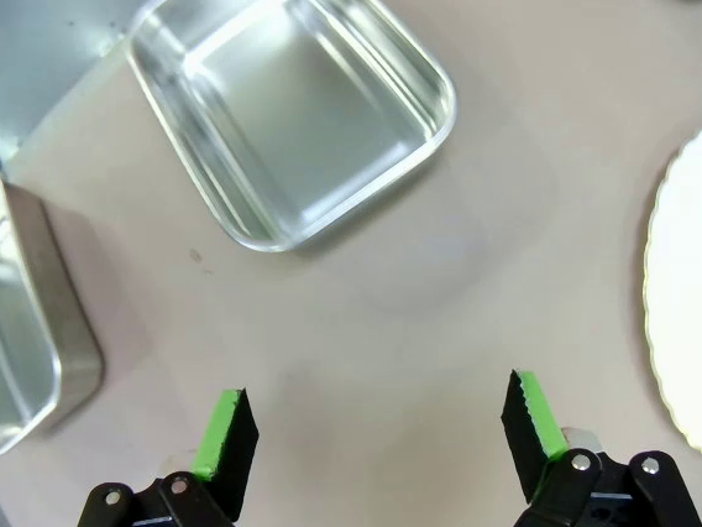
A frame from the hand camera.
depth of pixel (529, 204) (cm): 24
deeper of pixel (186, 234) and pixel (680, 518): pixel (186, 234)
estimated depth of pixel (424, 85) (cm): 21
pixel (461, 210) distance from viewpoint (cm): 24
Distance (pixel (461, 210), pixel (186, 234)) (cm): 17
